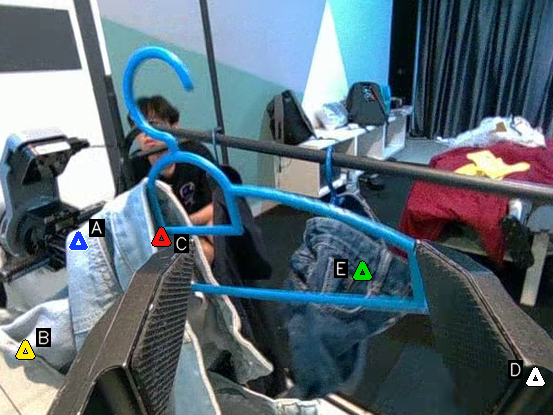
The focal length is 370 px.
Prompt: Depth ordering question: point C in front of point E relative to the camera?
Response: yep

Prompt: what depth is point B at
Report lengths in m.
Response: 0.300

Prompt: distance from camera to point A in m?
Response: 0.292

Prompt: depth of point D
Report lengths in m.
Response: 0.065

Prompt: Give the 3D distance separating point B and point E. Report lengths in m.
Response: 0.328

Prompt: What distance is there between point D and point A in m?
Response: 0.304

